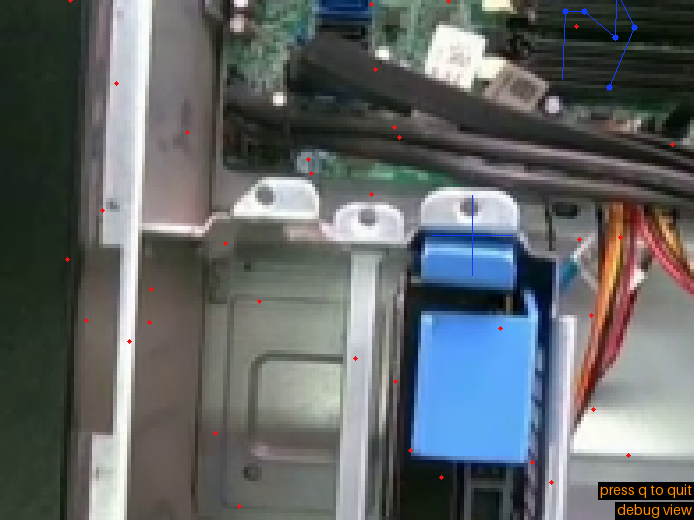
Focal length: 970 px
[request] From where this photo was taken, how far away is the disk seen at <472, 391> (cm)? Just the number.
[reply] 17.2
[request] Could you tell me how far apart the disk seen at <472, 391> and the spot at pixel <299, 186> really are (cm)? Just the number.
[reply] 4.8
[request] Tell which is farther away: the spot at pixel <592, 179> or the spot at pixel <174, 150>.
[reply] spot at pixel <174, 150>
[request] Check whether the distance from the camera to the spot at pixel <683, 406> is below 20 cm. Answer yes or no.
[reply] no
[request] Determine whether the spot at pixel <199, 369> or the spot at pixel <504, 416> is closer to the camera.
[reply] spot at pixel <504, 416>
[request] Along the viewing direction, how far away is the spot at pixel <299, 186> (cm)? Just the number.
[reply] 17.4
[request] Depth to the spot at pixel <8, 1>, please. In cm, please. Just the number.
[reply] 16.2
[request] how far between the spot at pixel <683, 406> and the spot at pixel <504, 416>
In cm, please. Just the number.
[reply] 17.7
